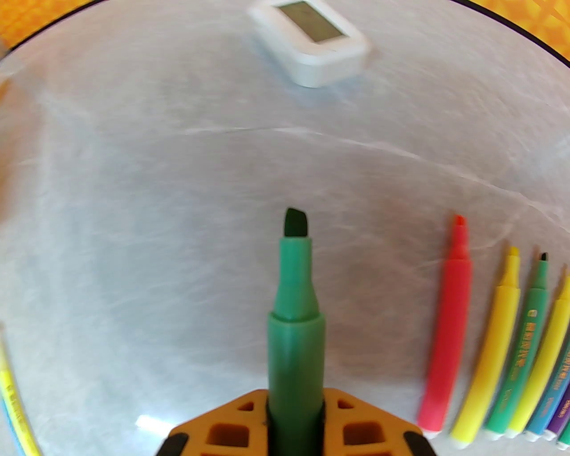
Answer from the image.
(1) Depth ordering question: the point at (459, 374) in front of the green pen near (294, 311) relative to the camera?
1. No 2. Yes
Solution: 1.
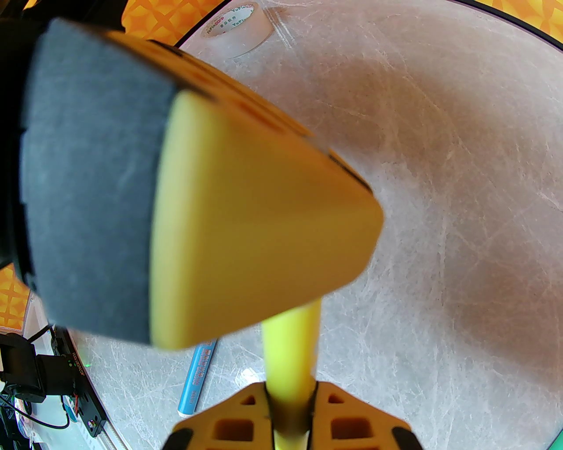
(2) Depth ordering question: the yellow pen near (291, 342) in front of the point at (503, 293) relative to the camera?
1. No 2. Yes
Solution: 2.
